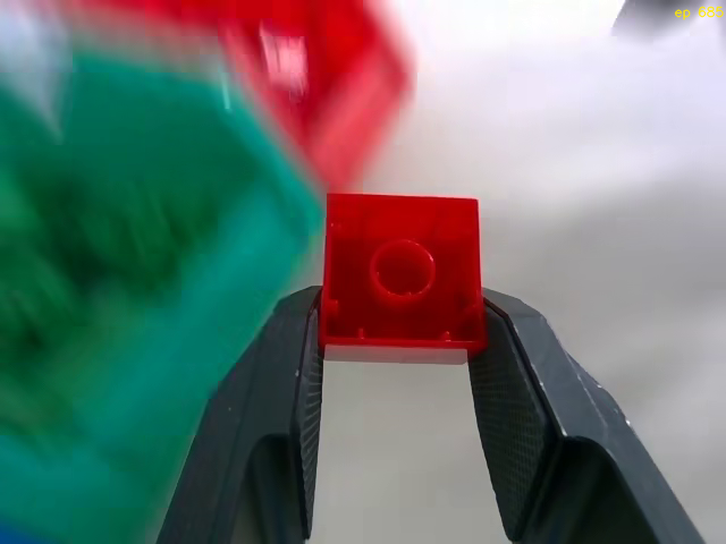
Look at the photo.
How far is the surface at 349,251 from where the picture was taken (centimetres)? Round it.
About 10 cm

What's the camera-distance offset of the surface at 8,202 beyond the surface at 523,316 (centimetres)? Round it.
About 10 cm

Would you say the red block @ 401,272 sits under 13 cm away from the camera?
Yes

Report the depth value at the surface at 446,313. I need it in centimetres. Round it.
About 9 cm

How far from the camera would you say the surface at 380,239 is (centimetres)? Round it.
About 10 cm

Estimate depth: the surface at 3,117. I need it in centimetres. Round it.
About 17 cm

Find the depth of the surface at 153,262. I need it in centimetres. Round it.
About 17 cm

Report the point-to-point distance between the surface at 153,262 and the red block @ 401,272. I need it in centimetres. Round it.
About 12 cm

